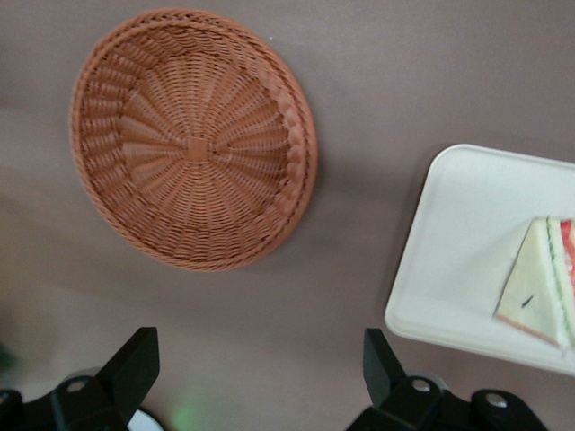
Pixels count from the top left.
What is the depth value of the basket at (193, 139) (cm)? 43.2 cm
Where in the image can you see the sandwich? (537, 290)
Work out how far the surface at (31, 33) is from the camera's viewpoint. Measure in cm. 42.9 cm
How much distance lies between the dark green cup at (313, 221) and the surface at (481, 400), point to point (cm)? This image doesn't seem to have a dark green cup in it.
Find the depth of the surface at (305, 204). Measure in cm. 39.0 cm
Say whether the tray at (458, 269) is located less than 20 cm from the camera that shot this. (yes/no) no
